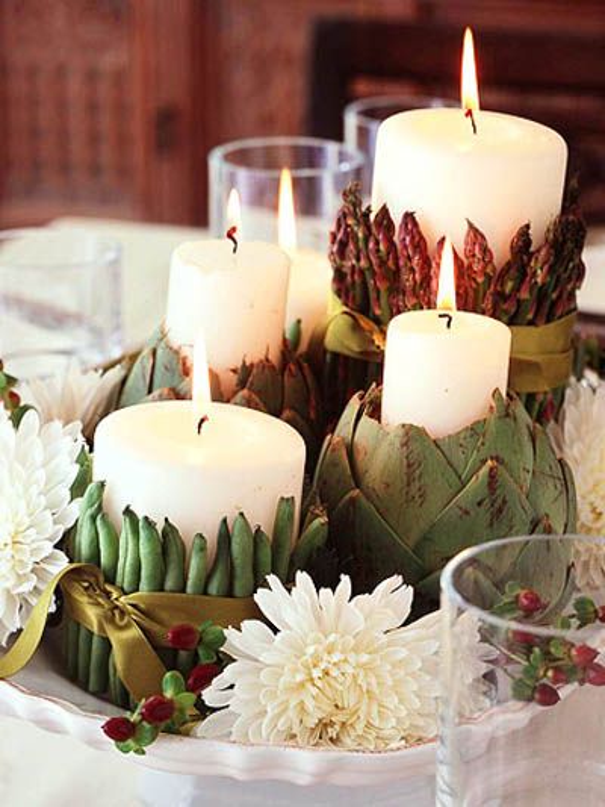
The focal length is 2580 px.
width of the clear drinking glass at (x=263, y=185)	6.5 cm
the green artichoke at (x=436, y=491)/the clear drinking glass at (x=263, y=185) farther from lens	the clear drinking glass
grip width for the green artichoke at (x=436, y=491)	9.4 cm
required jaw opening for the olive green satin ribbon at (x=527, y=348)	2.4 cm
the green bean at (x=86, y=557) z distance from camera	95.8 cm
